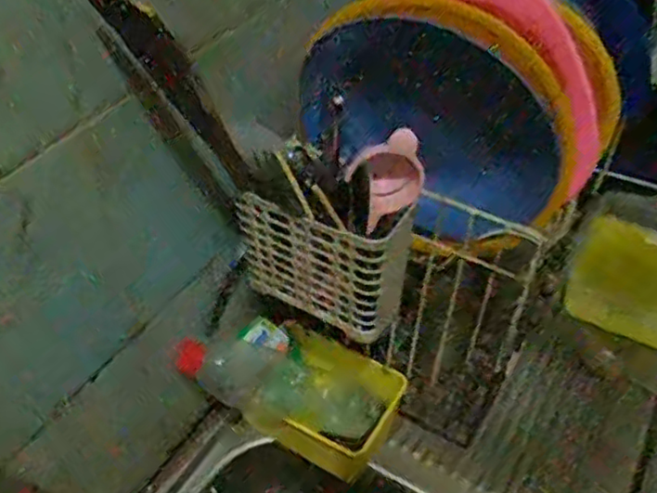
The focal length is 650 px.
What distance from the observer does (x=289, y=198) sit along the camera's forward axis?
49.8cm

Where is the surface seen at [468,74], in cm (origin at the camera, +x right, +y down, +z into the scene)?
(9.5, -11.7, 45.3)

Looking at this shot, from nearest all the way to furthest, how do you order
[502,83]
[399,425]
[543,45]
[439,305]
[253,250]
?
[502,83]
[543,45]
[253,250]
[439,305]
[399,425]

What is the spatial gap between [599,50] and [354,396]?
0.416 meters

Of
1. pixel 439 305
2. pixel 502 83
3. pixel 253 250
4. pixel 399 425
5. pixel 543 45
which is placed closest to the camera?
pixel 502 83

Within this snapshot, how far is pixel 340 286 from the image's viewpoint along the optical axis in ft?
1.771

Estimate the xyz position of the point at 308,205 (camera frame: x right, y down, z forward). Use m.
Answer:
(-0.015, -0.031, 0.493)

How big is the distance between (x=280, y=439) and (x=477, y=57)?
450 millimetres

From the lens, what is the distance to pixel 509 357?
0.630m

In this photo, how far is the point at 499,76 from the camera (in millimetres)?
436

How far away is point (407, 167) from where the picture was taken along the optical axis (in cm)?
50.0

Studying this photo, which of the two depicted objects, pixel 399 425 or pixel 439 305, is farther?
pixel 399 425

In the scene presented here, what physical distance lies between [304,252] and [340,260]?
3.4 centimetres

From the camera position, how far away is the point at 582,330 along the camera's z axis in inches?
23.03

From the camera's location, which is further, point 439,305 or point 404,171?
point 439,305

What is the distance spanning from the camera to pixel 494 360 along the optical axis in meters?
0.638

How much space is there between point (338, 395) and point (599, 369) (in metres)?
0.264

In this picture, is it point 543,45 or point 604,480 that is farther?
point 604,480

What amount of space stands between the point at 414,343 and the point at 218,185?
26.6 cm

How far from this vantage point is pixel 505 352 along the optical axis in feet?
2.062

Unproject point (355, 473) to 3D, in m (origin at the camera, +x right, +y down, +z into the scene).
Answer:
(0.029, 0.239, 0.689)

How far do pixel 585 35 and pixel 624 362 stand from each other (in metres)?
0.280

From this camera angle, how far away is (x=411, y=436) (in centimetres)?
70.5
